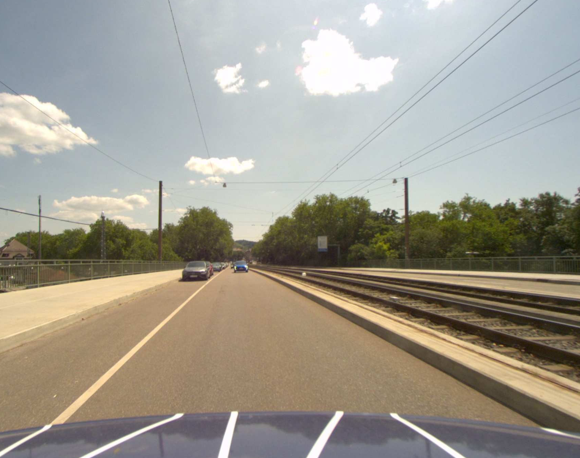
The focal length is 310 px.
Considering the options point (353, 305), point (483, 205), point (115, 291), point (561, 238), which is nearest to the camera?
point (353, 305)

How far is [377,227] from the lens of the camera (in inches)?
2349

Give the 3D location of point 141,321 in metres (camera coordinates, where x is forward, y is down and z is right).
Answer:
(7.59, 2.46, -4.00)

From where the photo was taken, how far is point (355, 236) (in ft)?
221

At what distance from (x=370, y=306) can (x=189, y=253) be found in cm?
6953

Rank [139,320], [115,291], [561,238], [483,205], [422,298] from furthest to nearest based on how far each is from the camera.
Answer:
1. [483,205]
2. [561,238]
3. [115,291]
4. [422,298]
5. [139,320]

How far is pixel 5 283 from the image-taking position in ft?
31.7

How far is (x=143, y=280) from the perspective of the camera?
1860 cm

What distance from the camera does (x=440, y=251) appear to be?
4711cm

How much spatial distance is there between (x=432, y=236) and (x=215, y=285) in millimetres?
39310

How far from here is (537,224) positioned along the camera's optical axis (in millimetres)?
58231

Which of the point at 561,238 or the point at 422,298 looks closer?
the point at 422,298

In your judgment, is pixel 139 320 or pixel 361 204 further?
pixel 361 204

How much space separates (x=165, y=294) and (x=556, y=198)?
66148 mm

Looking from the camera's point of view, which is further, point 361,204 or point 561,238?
point 361,204

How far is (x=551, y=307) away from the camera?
9638 millimetres

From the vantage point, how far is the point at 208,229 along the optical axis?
253 ft

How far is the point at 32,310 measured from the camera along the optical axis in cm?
741

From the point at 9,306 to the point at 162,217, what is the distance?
30.2 m

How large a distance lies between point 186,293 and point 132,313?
5.33 metres

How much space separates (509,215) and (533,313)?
58.4 m

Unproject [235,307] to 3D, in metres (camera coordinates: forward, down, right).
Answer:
(9.92, 2.58, -1.86)

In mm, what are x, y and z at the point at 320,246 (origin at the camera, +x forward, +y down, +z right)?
(65591, 3721, 5550)
